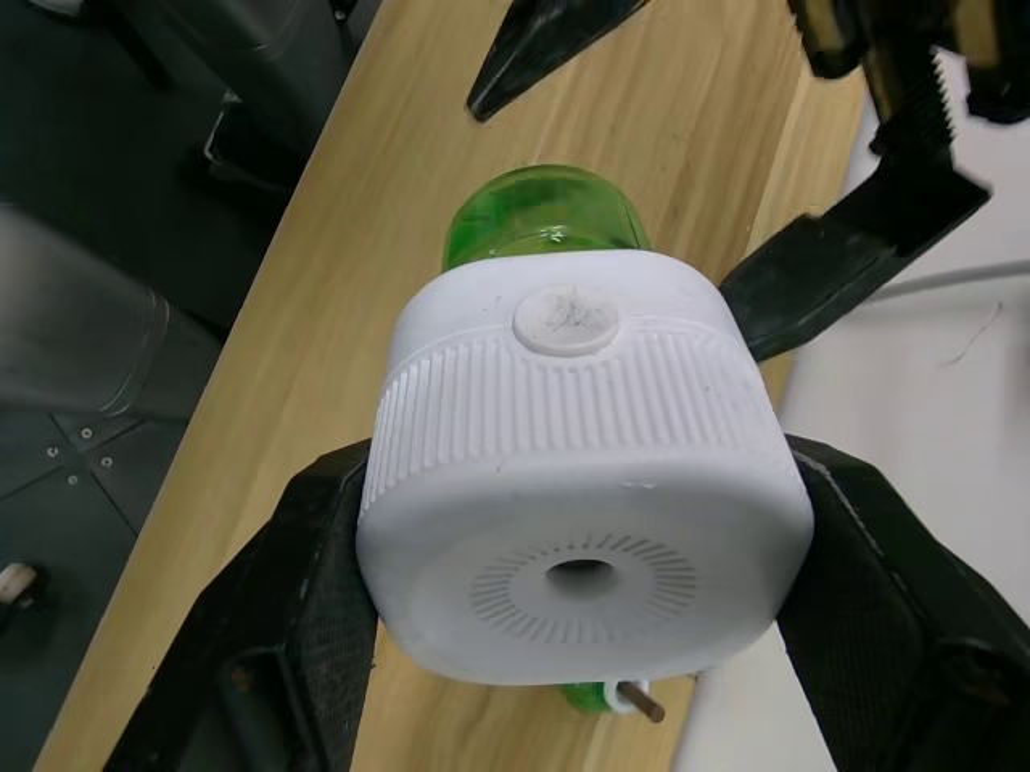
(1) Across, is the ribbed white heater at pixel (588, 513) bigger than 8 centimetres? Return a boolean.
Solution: false
